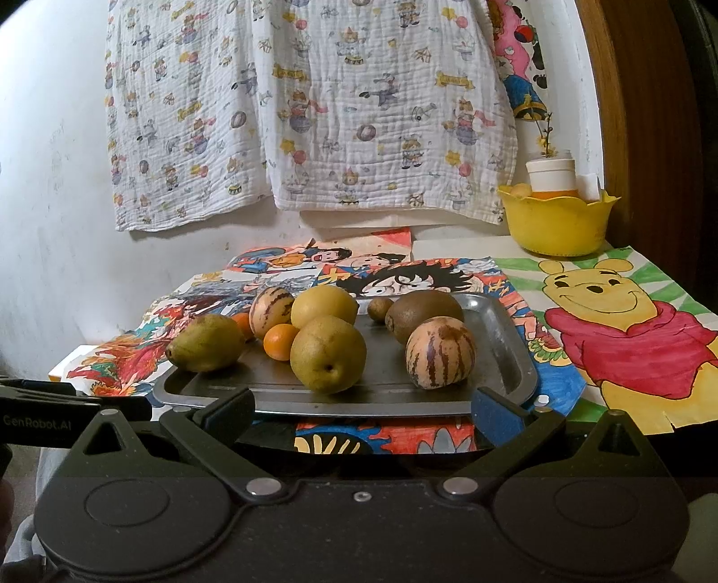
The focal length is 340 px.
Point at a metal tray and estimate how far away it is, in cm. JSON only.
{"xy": [507, 359], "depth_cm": 23.3}
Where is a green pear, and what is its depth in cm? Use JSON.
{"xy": [204, 343], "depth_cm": 26.5}
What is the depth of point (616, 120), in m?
0.371
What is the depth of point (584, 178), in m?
0.438
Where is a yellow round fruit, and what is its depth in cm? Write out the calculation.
Location: (323, 305)
Opposite edges: (291, 309), (356, 303)
Apparent size = sqrt((356 - 291)**2 + (309 - 303)**2) = 65 px
Actual size ~ 6.1 cm
Depth = focal length * actual size / apparent size = 340 * 6.1 / 65 = 31.9 cm
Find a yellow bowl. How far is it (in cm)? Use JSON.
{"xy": [557, 224], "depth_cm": 41.1}
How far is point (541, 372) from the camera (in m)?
0.201
